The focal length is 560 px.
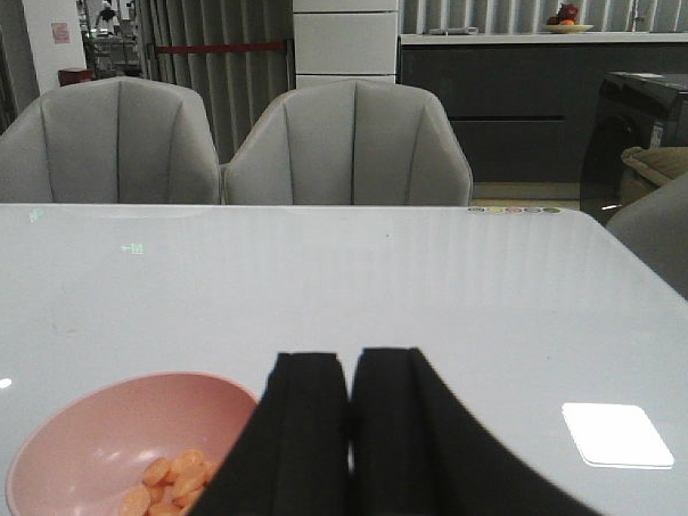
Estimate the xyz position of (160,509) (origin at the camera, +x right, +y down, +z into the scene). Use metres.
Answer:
(-0.104, 0.142, 0.324)

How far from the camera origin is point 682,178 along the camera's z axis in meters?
0.746

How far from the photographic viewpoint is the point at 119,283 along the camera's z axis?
632 millimetres

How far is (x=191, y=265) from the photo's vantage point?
2.212 feet

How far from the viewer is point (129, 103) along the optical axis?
46.45 inches

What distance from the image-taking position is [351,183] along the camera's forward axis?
1.179 meters

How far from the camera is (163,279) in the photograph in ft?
2.102

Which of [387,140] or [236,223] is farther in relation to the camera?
[387,140]

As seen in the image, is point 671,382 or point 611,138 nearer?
point 671,382

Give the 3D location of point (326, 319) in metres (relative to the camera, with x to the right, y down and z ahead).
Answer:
(-0.017, 0.060, 0.554)

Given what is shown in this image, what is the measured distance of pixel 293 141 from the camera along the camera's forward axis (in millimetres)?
1149

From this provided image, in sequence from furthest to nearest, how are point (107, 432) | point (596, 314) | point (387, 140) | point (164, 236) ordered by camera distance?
point (387, 140)
point (164, 236)
point (596, 314)
point (107, 432)

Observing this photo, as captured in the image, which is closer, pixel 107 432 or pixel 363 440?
pixel 363 440

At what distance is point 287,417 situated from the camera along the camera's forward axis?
93 mm

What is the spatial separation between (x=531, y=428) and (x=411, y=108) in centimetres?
82.3

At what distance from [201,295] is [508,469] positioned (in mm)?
556

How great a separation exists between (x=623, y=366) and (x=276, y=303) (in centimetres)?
32.5

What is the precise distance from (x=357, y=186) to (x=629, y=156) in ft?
2.970

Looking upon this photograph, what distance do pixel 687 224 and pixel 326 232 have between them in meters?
0.460

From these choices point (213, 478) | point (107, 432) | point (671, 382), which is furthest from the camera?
point (671, 382)

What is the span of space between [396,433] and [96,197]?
1.235 metres

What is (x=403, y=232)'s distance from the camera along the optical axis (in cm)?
77.7

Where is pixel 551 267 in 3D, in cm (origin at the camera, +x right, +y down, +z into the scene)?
(24.6, 1.0, 67.1)
